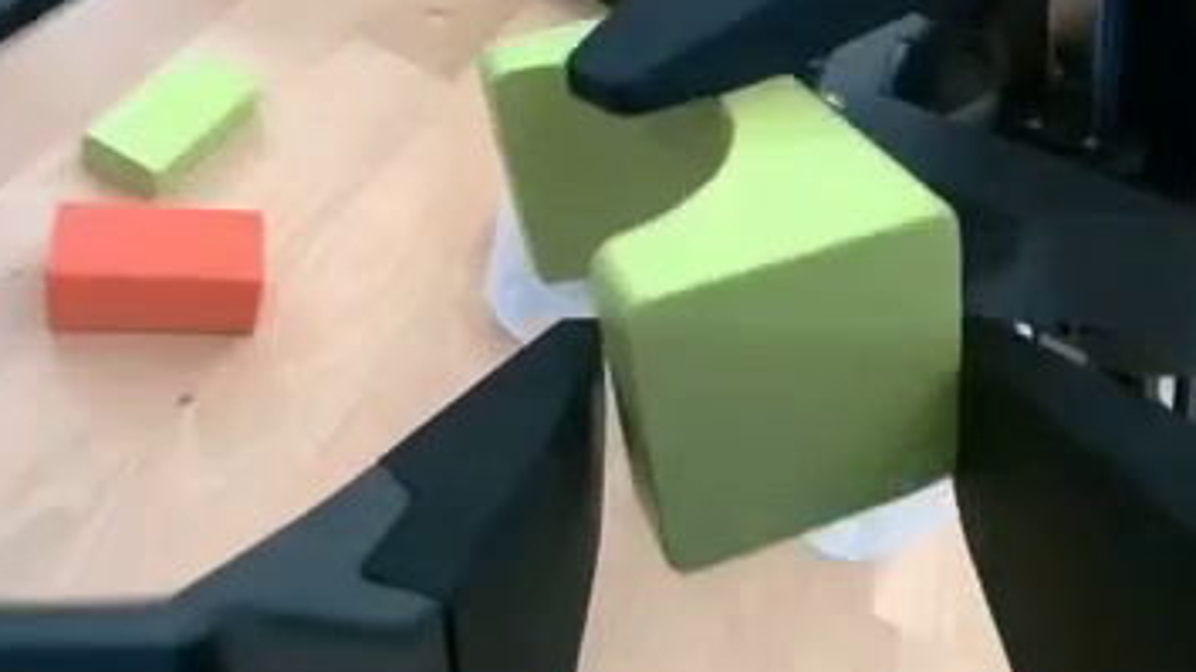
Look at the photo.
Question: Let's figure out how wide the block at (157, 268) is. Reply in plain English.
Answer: To grasp the block at (157, 268), the gripper must open about 3.8 centimeters.

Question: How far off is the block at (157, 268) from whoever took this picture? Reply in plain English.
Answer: From where the picture was taken, the block at (157, 268) is about 33.3 centimeters away.

